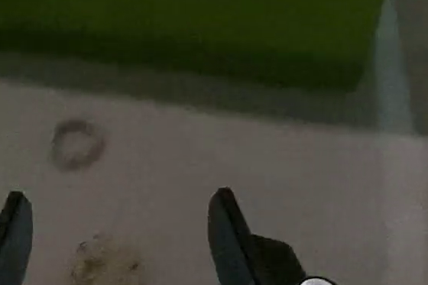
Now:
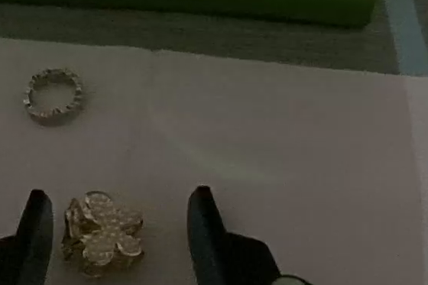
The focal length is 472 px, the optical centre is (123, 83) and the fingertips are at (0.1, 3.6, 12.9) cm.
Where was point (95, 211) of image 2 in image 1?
[103, 250]
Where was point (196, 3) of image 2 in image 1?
[204, 63]
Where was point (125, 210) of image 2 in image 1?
[132, 247]
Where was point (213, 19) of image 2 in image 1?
[218, 78]
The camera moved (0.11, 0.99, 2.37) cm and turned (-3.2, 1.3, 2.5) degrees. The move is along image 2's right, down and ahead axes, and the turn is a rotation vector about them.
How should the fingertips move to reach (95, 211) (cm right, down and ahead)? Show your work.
Same point in image 1: (103, 250)
Lens distortion: small
With the camera's turn undone = (103, 250) rotated by (3.2, -1.3, -2.5) degrees = (99, 222)
Disparity in y = 222 − 211 = 11 px
Pixels from centre = 222 − 83 = 139 px
Depth = (focal length × move down − pixels from centre × move ahead) ÷ disparity = (472 × 0.99 − 139 × 2.37) ÷ 11 = (467.28 − 329.43) ÷ 11 = 137.85 ÷ 11 = 12.5 cm
Right of the camera = (x − centre x) × depth ÷ focal length = (95 − 123) × 12.5 ÷ 472 = -0.7 cm
Down from the camera = (y − centre y) × depth ÷ focal length = (211 − 83) × 12.5 ÷ 472 = 3.4 cm
Offset = (right, down, depth) − fingertips = (-0.7, 3.4, 12.5) − (0.1, 3.6, 12.9) = (-0.8, -0.2, -0.4) cm
Between the fingers? yes
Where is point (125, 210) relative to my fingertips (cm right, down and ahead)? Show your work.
Same point in image 1: (132, 247)
Lens distortion: small
With the camera's turn undone = (132, 247) rotated by (3.2, -1.3, -2.5) degrees = (128, 218)
Disparity in y = 218 − 210 = 8 px, too small to triangulate
Depth ≈ 13.0 cm
Right of the camera = (x − centre x) × depth ÷ focal length = (125 − 123) × 13.0 ÷ 472 = 0.1 cm
Down from the camera = (y − centre y) × depth ÷ focal length = (210 − 83) × 13.0 ÷ 472 = 3.5 cm
Offset = (right, down, depth) − fingertips = (0.1, 3.5, 13.0) − (0.1, 3.6, 12.9) = (0.0, -0.1, 0.1) cm
Between the fingers? yes
